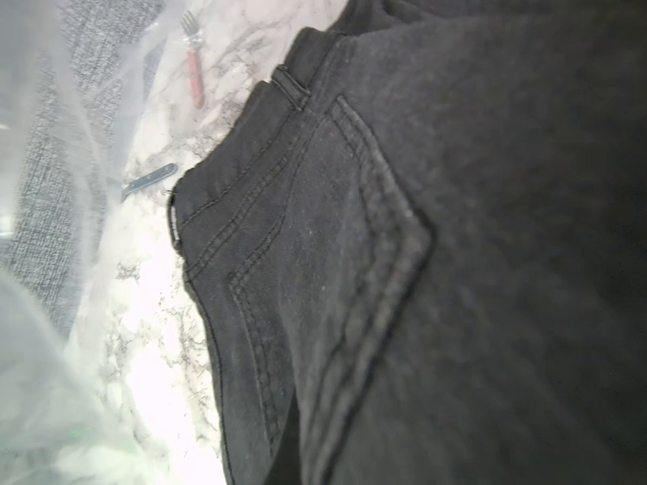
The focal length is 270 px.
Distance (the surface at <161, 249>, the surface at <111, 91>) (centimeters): 33
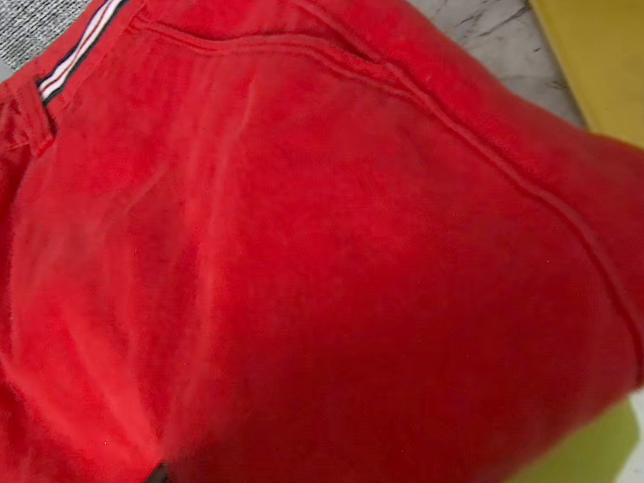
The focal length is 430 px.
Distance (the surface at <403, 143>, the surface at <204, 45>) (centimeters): 10
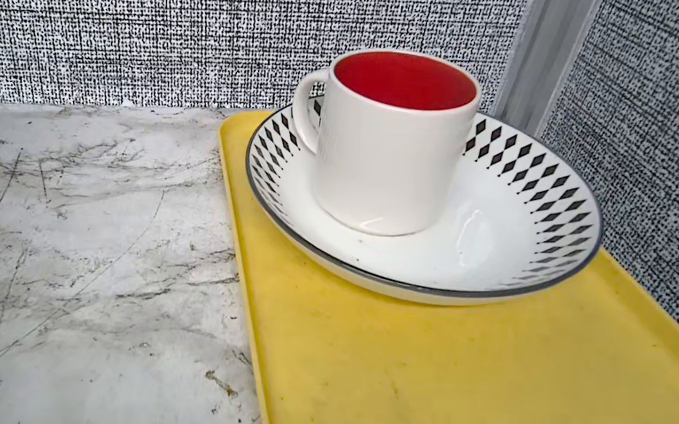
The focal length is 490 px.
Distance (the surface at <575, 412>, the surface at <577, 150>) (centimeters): 30
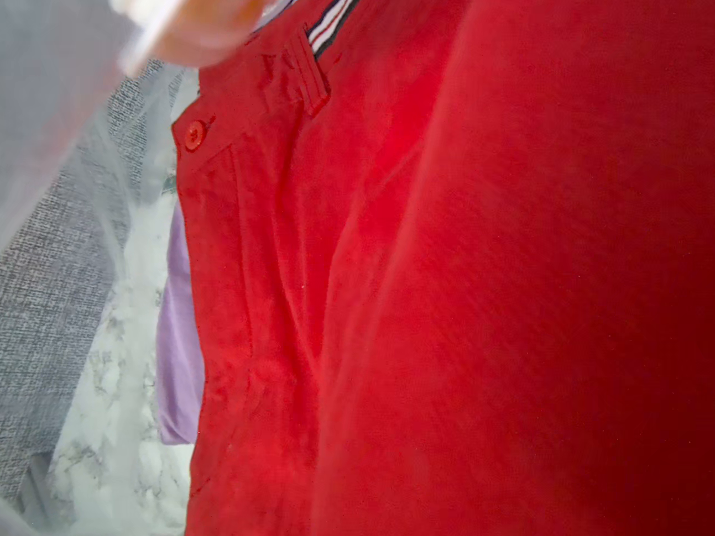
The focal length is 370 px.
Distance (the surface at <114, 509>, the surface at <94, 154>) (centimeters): 38
